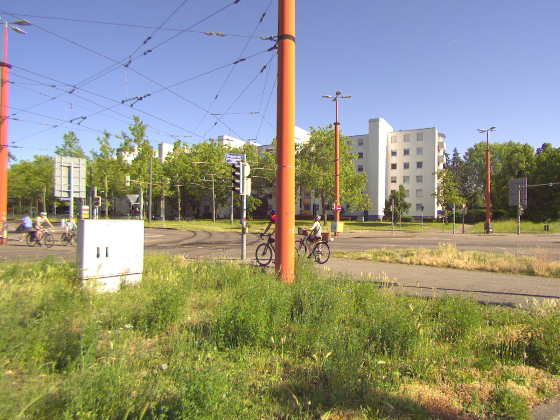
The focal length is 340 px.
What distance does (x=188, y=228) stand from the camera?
3818 centimetres

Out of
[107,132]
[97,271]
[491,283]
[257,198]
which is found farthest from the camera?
[257,198]

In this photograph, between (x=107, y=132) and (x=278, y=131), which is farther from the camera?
(x=107, y=132)

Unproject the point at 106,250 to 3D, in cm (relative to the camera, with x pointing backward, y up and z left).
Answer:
(-706, -77, 340)

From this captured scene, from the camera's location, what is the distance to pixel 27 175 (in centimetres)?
6453

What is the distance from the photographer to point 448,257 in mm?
11284

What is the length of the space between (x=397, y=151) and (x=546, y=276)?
219 feet

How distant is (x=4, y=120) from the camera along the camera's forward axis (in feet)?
70.0

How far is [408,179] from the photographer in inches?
2750

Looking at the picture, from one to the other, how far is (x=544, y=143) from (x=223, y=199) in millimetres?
71918

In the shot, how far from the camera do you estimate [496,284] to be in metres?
7.54

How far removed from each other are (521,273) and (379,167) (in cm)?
6298

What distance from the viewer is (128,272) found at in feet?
24.0

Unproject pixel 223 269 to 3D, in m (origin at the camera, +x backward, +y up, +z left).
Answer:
(-7.89, -1.29, 1.25)

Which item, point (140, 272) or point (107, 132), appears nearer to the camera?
point (140, 272)

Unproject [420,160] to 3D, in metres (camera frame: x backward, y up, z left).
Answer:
(-68.68, 9.73, -28.83)

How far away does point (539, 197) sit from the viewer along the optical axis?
183ft

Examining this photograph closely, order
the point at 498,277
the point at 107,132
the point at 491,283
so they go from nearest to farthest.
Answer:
the point at 491,283 → the point at 498,277 → the point at 107,132

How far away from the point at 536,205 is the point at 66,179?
6623cm

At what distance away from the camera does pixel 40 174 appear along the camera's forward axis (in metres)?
67.0

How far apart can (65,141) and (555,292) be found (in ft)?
217

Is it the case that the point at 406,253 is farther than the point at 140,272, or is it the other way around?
the point at 406,253

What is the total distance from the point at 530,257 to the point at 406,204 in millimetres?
50800
